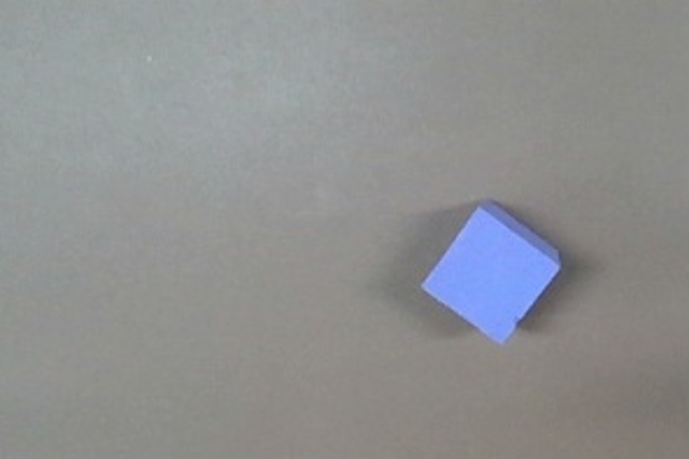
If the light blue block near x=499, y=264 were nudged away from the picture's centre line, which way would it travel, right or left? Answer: right
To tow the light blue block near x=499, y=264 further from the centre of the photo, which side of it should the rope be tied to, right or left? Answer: right
